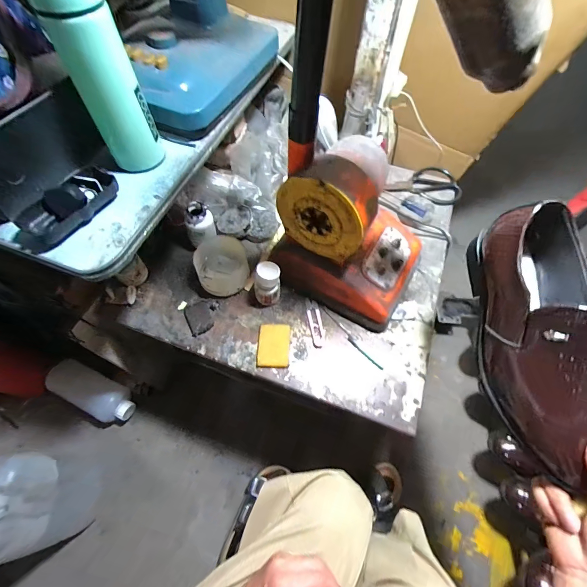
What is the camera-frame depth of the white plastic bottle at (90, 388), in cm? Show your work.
Edges: (50, 370), (132, 415)
True span across the line of sight ≈ 23.3 cm
Span in the image = √((132 − 50)² + (415 − 370)²) = 94 px
Focal length ≈ 300 px
Distance from the camera = focal length × true span / span in the image = 300 × 23.3 / 94 = 74.4 cm
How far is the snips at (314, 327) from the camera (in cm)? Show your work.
Edges: (310, 301), (320, 348)
True span across the line of sight ≈ 8.4 cm
Span in the image = √((320 − 310)² + (348 − 301)²) = 48 px
Distance from the camera = focal length × true span / span in the image = 300 × 8.4 / 48 = 52.5 cm
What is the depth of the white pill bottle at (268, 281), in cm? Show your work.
Edges: (267, 260), (266, 306)
True span across the line of sight ≈ 7.7 cm
Span in the image = √((267 − 266)² + (306 − 260)²) = 46 px
Distance from the camera = focal length × true span / span in the image = 300 × 7.7 / 46 = 50.2 cm
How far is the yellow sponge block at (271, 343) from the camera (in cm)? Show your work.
Edges: (273, 324), (273, 368)
True span across the line of sight ≈ 7.2 cm
Span in the image = 368 − 324 = 44 px
Distance from the camera = focal length × true span / span in the image = 300 × 7.2 / 44 = 49.1 cm
